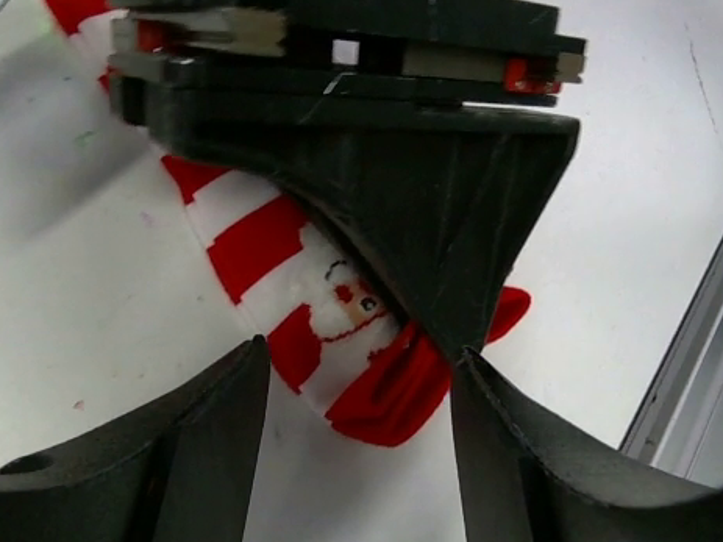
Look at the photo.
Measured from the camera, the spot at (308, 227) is 0.20 m away.
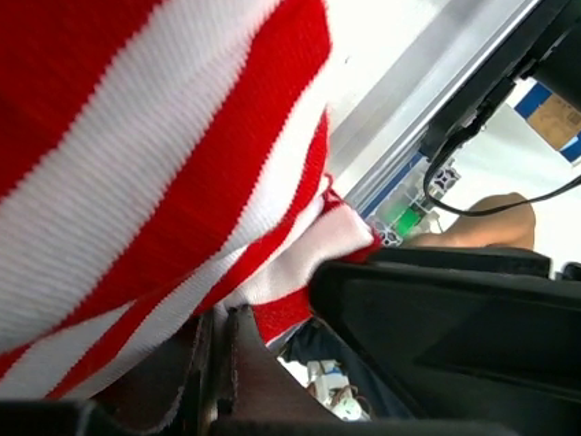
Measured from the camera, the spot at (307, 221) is 0.14 m away.
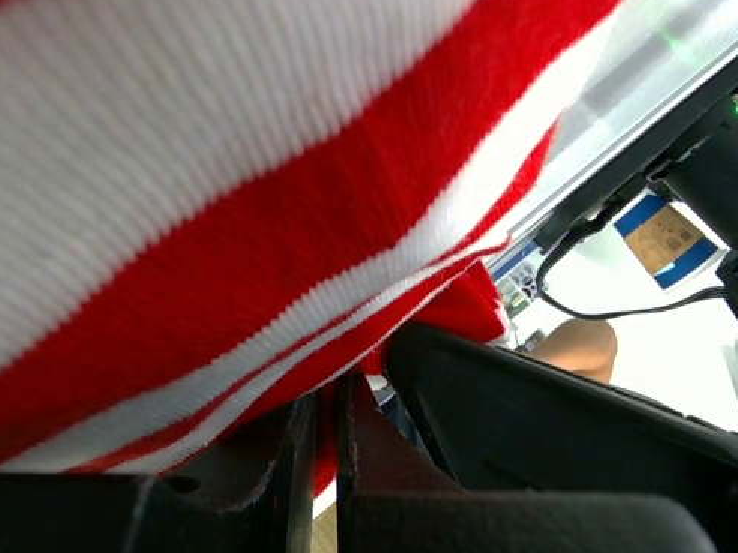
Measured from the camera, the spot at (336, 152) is 0.06 m away.
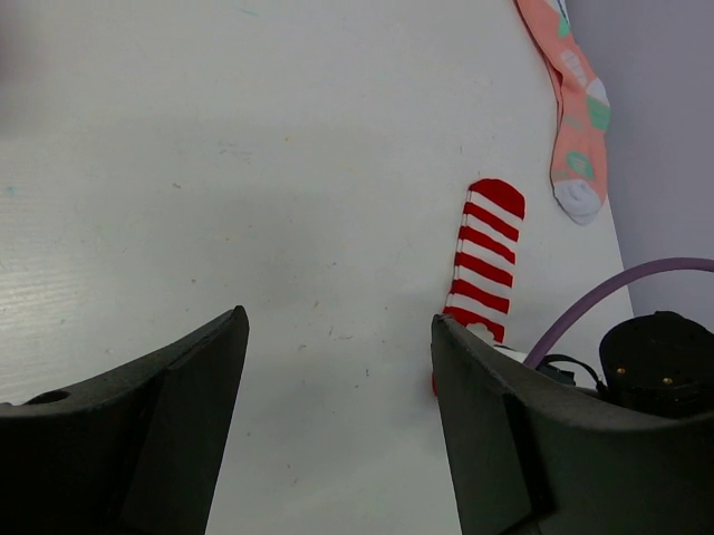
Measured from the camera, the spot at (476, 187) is 0.49 m away.
